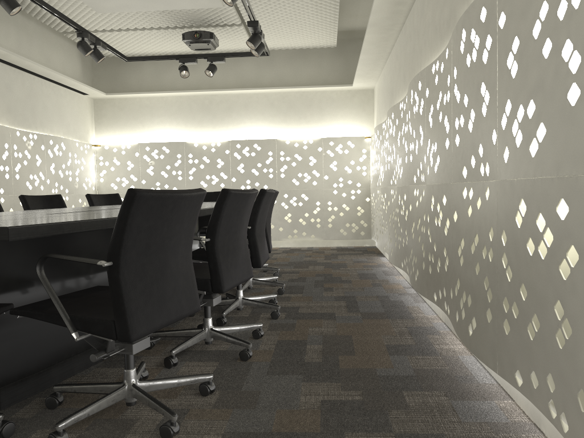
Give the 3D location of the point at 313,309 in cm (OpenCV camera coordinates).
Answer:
(13, 56, 314)

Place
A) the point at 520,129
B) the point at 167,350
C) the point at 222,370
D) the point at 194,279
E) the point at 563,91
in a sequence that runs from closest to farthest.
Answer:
the point at 563,91
the point at 520,129
the point at 194,279
the point at 222,370
the point at 167,350

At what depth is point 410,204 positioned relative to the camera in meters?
3.43

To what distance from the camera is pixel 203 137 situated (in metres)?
6.67

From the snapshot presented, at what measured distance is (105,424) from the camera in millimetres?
1625

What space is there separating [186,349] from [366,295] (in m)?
1.52

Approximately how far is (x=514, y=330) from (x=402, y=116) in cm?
245

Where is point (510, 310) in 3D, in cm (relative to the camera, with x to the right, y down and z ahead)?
(68, 29, 158)

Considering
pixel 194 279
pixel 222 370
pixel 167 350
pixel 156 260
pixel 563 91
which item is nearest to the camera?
pixel 563 91

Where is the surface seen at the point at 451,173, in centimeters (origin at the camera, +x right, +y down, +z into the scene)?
(72, -21, 226)

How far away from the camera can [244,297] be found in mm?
3087

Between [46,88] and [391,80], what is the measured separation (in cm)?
376

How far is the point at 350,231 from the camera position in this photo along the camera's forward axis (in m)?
6.45

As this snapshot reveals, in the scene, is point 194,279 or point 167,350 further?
point 167,350

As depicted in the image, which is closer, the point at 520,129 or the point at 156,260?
the point at 520,129

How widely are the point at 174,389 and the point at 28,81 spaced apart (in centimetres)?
457

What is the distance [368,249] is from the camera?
246 inches

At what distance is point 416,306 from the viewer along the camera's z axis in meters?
3.17

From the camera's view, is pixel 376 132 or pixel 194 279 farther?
pixel 376 132

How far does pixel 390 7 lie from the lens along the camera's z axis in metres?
3.58

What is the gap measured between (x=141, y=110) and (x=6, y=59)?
210cm

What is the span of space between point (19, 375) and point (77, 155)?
4.82 meters

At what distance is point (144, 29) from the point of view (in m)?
5.41
